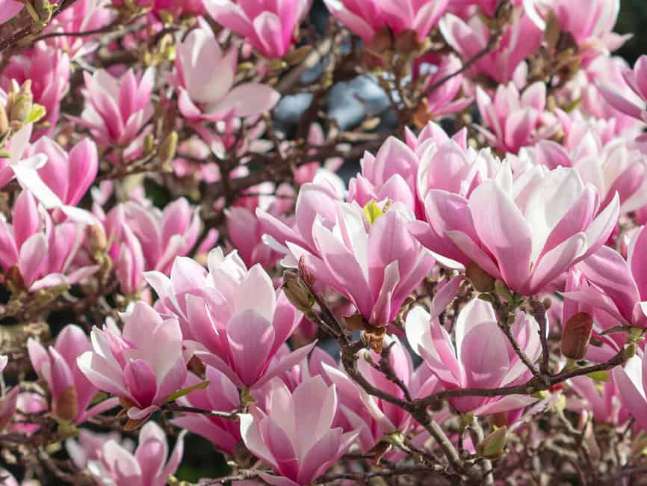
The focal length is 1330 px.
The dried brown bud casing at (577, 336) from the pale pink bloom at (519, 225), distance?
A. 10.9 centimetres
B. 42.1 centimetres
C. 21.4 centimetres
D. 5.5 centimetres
A. 10.9 centimetres
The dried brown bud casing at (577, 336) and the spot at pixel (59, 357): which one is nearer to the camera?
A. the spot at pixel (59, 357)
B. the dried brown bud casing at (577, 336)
B. the dried brown bud casing at (577, 336)
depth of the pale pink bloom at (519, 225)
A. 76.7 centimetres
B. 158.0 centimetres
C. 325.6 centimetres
A. 76.7 centimetres
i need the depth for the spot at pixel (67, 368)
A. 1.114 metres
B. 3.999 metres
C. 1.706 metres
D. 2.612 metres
A. 1.114 metres
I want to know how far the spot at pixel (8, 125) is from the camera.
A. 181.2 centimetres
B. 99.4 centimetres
B. 99.4 centimetres
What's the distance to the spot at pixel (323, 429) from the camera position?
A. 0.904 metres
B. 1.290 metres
A. 0.904 metres
